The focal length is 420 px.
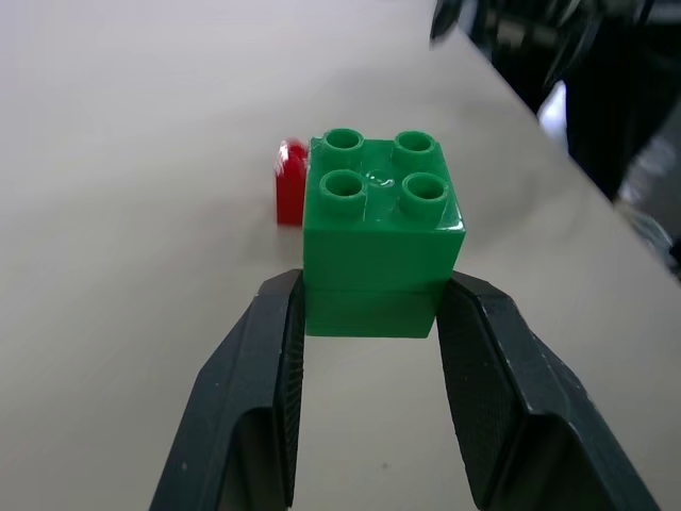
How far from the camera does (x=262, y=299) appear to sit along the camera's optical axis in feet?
0.28

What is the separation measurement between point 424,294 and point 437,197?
2.3cm

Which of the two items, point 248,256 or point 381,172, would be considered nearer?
point 381,172

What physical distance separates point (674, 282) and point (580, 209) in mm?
67

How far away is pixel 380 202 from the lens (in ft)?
0.30

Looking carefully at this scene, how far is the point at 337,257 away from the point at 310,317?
0.068ft

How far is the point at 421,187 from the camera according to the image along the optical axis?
0.303 feet

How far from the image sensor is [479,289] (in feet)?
0.28

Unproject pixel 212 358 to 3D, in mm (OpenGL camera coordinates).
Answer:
(-21, -16, -67)

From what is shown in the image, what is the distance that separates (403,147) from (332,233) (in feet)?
0.11

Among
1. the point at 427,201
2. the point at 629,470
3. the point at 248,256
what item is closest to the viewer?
the point at 629,470

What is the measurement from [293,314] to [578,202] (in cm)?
25.9

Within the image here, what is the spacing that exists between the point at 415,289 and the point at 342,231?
2.3 centimetres

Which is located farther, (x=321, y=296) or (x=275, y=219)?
(x=275, y=219)

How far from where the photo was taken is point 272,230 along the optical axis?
23.7 cm

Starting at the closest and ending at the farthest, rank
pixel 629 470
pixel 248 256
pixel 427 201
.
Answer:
pixel 629 470 < pixel 427 201 < pixel 248 256

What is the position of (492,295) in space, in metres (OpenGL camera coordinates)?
(0.030, -0.007, -0.082)

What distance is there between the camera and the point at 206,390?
63mm

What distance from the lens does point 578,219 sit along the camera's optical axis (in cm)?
26.2

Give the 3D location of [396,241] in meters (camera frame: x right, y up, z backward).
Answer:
(0.012, 0.003, -0.088)

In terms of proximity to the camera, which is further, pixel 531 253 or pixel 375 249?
pixel 531 253

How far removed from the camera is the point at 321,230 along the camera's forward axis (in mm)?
87

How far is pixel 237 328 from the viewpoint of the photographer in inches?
2.90
